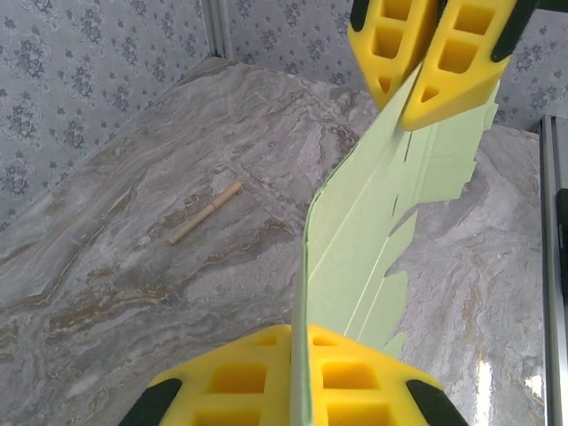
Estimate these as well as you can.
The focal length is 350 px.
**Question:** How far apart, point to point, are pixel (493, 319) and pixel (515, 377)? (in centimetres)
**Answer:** The distance is about 6.4 centimetres.

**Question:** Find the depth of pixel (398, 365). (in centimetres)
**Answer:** Depth: 6.8 centimetres.

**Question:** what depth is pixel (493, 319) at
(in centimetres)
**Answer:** That's 41.3 centimetres.

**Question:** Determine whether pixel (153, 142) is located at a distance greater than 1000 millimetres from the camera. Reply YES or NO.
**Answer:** NO

